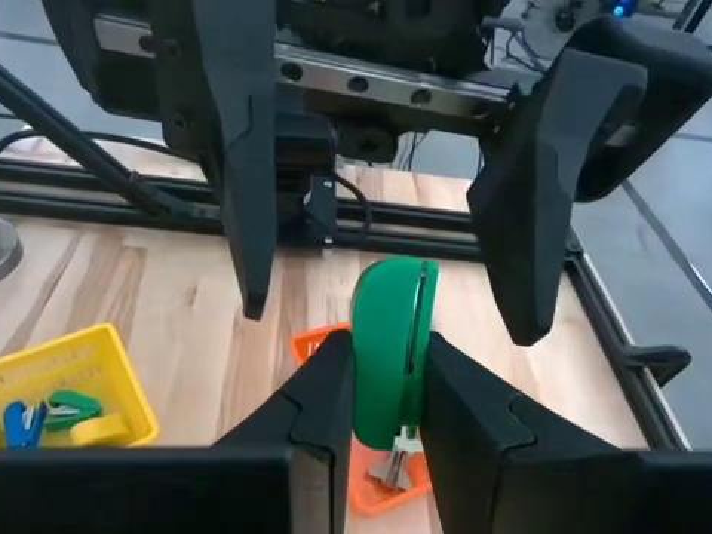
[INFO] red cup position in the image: No red cup in this image.
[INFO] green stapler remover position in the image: (390, 353)
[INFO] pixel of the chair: Not found.
